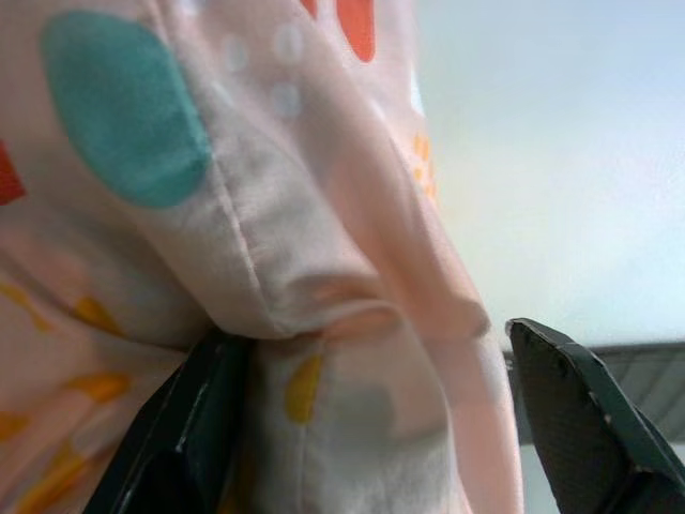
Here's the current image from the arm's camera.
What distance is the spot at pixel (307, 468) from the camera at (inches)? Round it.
3 in
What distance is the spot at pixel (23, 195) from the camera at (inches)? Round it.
3 in
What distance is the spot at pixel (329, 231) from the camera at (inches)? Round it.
3 in
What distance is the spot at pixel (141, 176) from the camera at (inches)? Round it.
3 in
